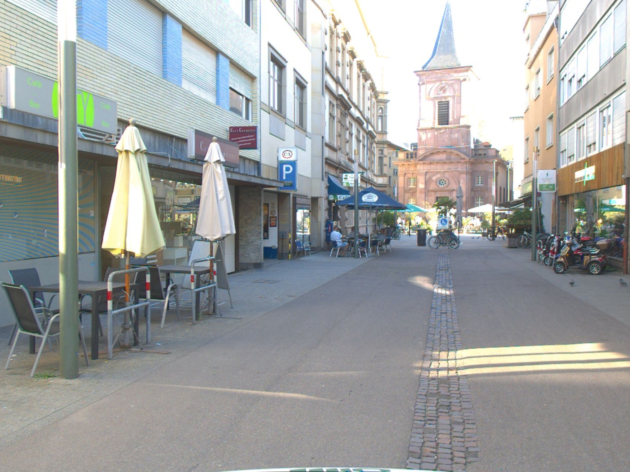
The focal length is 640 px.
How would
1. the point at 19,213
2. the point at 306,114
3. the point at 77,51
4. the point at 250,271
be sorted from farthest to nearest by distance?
1. the point at 306,114
2. the point at 250,271
3. the point at 19,213
4. the point at 77,51

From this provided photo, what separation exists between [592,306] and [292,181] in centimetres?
1300

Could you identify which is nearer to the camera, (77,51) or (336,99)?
(77,51)

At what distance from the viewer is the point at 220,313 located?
10.6 m

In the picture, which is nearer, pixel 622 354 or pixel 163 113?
pixel 622 354

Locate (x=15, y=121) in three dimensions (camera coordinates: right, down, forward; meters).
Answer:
(-4.25, -1.55, 8.97)

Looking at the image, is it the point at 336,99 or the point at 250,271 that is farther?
the point at 336,99

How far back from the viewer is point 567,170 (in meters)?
28.3

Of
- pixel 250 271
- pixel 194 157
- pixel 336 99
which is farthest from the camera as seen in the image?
pixel 336 99

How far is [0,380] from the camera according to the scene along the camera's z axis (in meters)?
6.22

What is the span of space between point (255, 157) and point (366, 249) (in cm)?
1176

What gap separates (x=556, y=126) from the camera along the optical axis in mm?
31783

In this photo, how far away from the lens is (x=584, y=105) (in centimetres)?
2494

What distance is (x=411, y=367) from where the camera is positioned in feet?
23.1

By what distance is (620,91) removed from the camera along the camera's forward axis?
20.0 metres

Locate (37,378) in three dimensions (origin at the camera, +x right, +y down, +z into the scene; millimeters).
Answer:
(-2763, 1356, 6297)

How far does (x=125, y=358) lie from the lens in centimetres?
720

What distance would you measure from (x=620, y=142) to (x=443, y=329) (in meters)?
13.1

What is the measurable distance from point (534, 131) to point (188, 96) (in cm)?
2960

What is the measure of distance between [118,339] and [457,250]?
93.5ft

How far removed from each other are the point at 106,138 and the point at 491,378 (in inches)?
274

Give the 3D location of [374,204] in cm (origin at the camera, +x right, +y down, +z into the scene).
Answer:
(261, -133, 2800)

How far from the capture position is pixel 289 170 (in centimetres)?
2328
